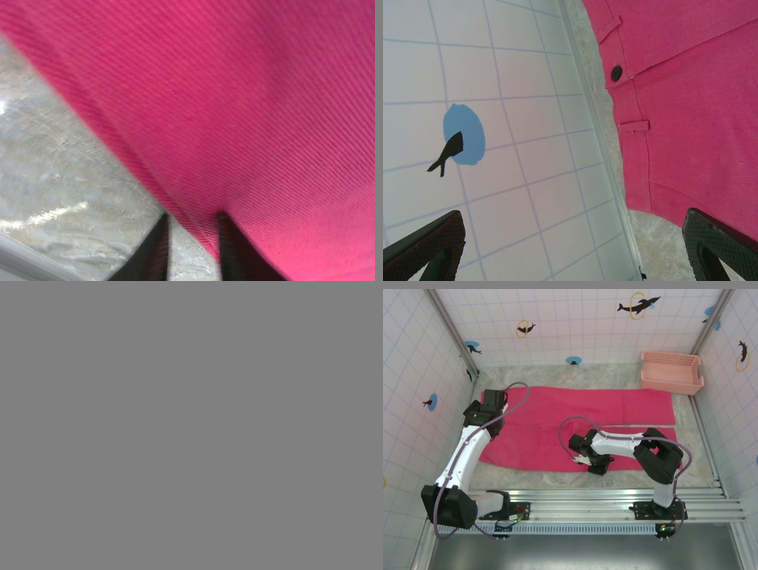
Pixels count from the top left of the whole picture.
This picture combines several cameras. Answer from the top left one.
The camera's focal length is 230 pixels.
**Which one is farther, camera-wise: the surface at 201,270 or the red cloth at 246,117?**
the surface at 201,270

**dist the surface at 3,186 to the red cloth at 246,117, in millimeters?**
83 millimeters

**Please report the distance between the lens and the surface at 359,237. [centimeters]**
11.4 centimeters

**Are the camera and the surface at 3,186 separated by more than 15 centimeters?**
no

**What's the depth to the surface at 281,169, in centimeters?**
7.9 centimeters

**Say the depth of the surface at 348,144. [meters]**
0.075 meters

